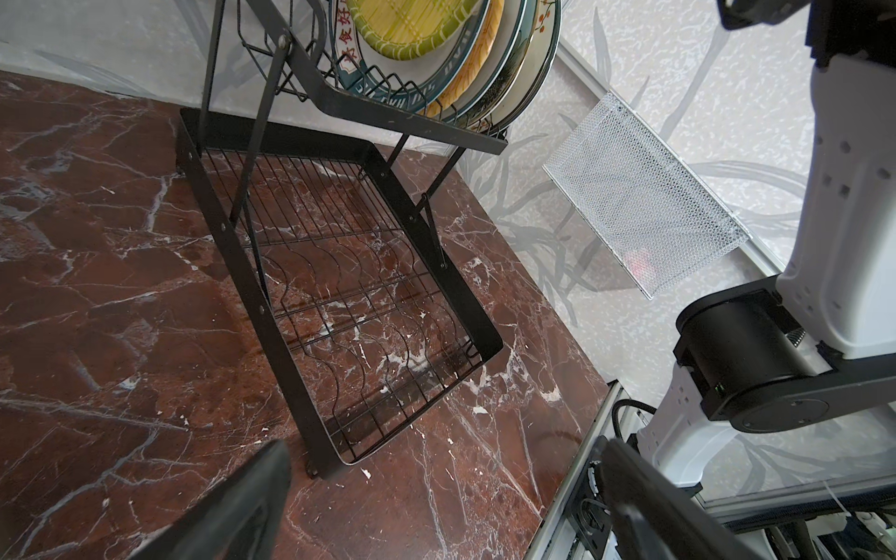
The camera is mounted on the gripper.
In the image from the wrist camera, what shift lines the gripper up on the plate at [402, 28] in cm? 3.7 centimeters to the left; 14.7 centimeters up
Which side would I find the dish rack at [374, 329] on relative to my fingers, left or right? Left
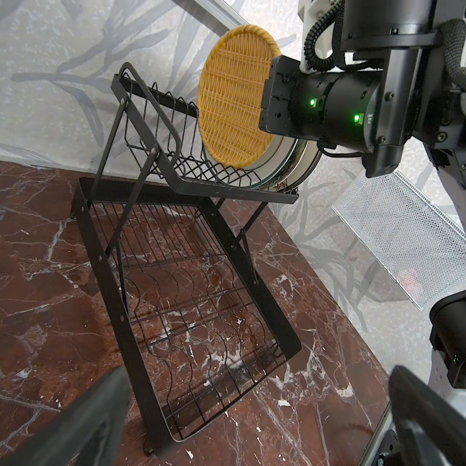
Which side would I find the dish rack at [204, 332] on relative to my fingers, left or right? Left
